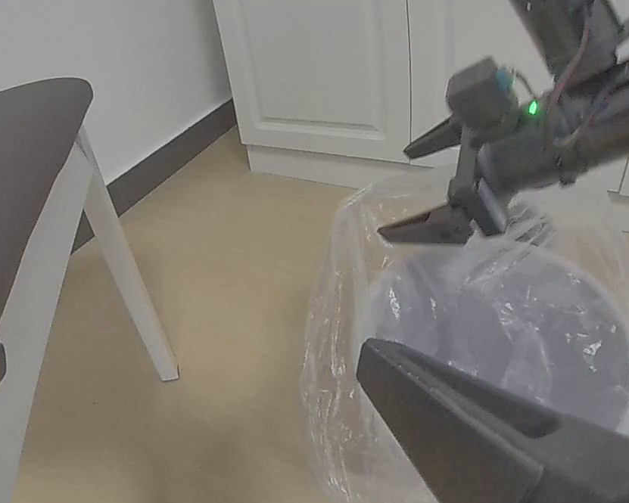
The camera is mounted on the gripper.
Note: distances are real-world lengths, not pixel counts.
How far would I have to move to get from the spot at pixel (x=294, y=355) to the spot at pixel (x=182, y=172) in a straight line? about 0.642 meters
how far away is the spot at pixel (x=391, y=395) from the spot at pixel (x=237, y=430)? about 0.460 meters
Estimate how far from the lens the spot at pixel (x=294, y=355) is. about 0.585 meters
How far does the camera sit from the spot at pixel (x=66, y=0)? about 0.542 meters
